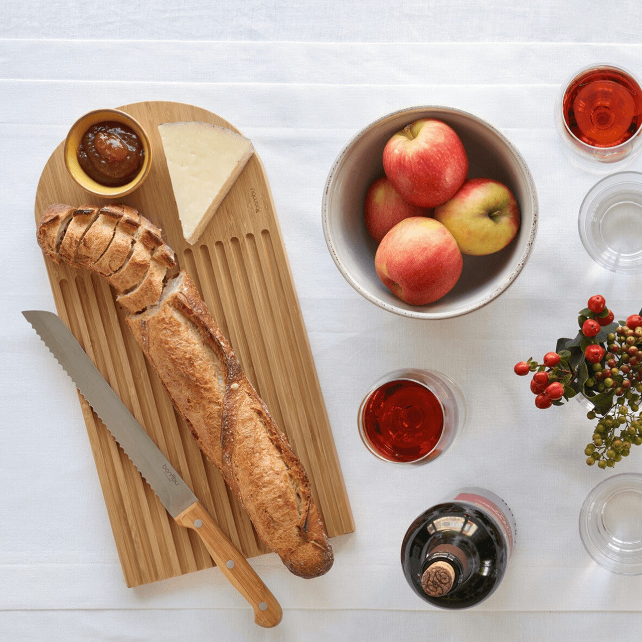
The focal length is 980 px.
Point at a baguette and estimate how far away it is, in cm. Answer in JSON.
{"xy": [196, 373], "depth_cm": 78.0}
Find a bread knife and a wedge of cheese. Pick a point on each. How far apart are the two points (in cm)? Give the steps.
Bread knife: at (153, 464), depth ≈ 82.6 cm
Wedge of cheese: at (202, 169), depth ≈ 80.9 cm
Difference across the image ≈ 24.9 cm
Depth difference = 82.6 − 80.9 = 1.7 cm
Straight-line distance = √(difference across the image² + depth difference²) = √(24.9² + 1.7²) = 25.0 cm
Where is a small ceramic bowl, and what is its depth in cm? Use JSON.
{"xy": [371, 168], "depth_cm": 76.4}
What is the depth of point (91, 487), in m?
0.86
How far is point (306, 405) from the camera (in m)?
0.84
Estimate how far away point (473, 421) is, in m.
0.83
